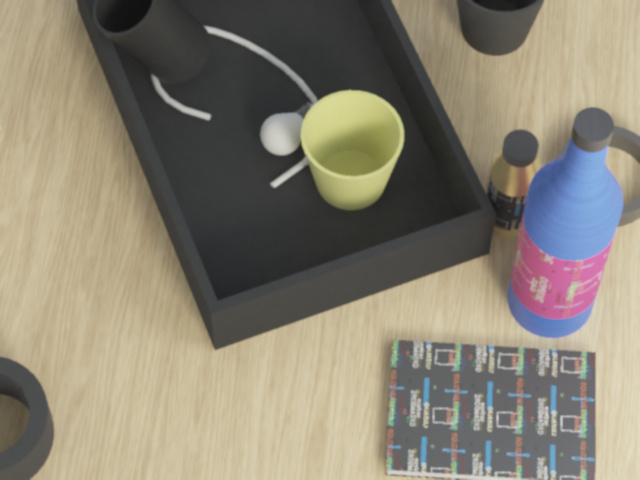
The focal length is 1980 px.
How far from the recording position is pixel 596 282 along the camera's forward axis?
1.655m

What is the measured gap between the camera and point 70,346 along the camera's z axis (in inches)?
67.69

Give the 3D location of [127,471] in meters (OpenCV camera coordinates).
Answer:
(-0.162, 0.195, 1.667)

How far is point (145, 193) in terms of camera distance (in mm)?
1789

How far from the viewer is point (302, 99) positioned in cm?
183.2

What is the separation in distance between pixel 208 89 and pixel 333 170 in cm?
14.5

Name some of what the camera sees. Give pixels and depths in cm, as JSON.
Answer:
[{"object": "cup", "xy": [351, 147], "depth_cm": 179.9}, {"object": "bulb", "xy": [284, 131], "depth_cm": 177.5}]

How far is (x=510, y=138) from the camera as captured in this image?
166.7 cm

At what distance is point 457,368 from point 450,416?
1.77 inches

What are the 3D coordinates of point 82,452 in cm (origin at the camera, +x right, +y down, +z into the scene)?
(-20.1, 18.0, 167.4)

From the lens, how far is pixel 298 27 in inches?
73.56

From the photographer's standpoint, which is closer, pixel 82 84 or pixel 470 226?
pixel 470 226

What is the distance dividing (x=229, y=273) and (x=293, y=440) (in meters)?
0.167

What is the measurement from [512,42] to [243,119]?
0.260 m

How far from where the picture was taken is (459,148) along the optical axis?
5.662 ft

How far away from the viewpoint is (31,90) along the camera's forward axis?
6.032 feet

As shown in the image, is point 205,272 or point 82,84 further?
point 82,84
